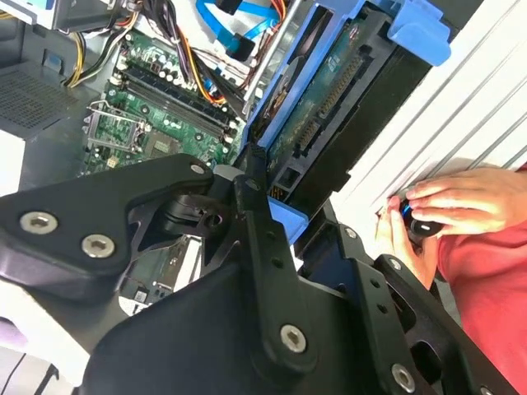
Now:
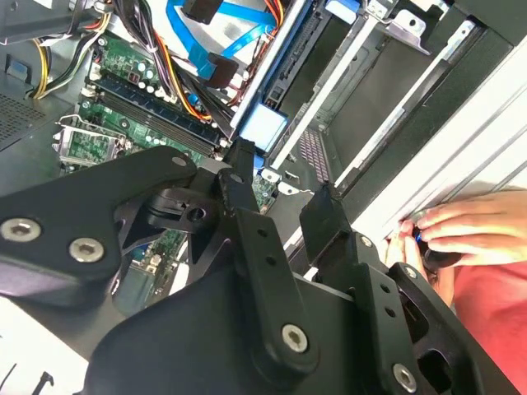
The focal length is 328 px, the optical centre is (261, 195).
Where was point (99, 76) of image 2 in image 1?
[126, 66]
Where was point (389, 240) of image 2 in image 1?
[379, 215]
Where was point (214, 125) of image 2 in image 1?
[224, 109]
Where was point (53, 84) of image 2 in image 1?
[84, 74]
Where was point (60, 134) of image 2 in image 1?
[90, 117]
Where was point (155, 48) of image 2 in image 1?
[178, 40]
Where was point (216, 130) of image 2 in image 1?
[226, 113]
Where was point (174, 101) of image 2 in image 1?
[190, 88]
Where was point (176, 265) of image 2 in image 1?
[187, 240]
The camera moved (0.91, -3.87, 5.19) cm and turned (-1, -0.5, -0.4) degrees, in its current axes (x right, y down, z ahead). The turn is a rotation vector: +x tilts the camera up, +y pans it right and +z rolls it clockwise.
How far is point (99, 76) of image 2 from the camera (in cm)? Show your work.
In image 1: (126, 66)
Lens distortion: small
With the camera's turn undone = (126, 66) rotated by (1, 0.5, 0.4) degrees = (129, 59)
Disparity in x = 129 - 99 = 30 px
Pixels from centre = 129 - 261 = -132 px
Depth = (focal length · move right - pixels from centre · move ahead) / disparity = (328 · 0.91 - (-132) · 5.19) / 30 = (298.48 - (-685.08)) / 30 = 983.56 / 30 = 32.8 cm
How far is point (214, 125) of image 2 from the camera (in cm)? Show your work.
In image 1: (224, 109)
Lens distortion: small
With the camera's turn undone = (224, 109) rotated by (1, 0.5, 0.4) degrees = (227, 103)
Disparity in y = 103 - 125 = -22 px
Pixels from centre = 103 - 195 = -92 px
Depth = (focal length · move down - pixels from centre · move ahead) / disparity = (328 · (-3.87) - (-92) · 5.19) / (-22) = (-1269.36 - (-477.48)) / (-22) = -791.88 / (-22) = 36.0 cm
